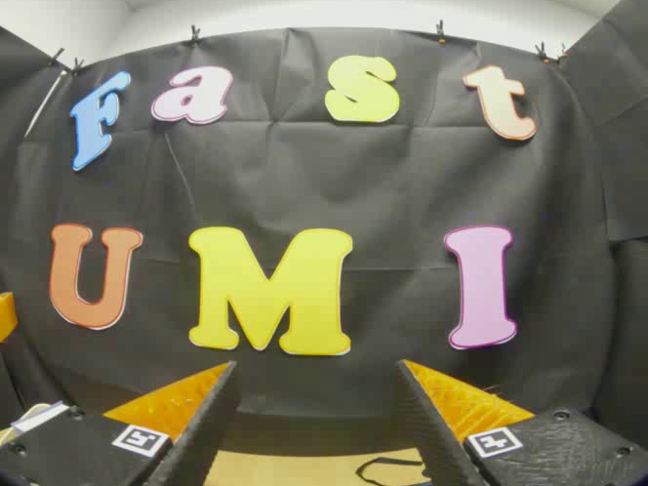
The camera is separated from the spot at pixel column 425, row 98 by 769 millimeters.
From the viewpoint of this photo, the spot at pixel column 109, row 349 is 566 millimeters away.
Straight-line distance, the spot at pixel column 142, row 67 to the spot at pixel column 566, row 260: 1423 millimeters.
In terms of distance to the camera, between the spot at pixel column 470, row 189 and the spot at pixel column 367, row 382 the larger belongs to the spot at pixel column 470, row 189.
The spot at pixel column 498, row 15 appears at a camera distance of 941 millimeters.
